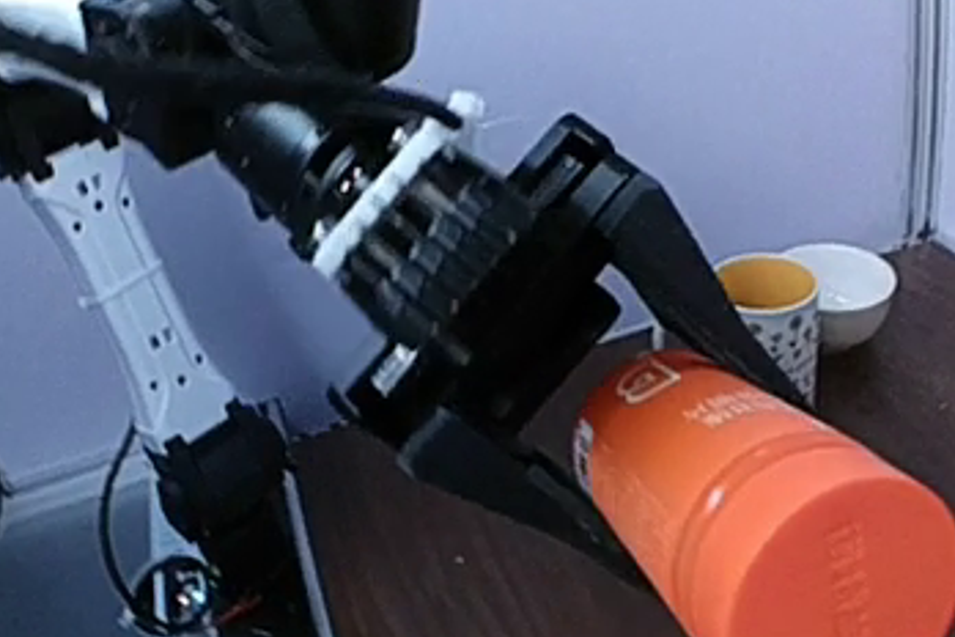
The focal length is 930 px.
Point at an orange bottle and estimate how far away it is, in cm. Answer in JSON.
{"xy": [799, 558], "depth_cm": 15.2}
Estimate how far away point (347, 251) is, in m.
0.169
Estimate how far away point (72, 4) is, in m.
0.331
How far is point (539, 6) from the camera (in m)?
0.742
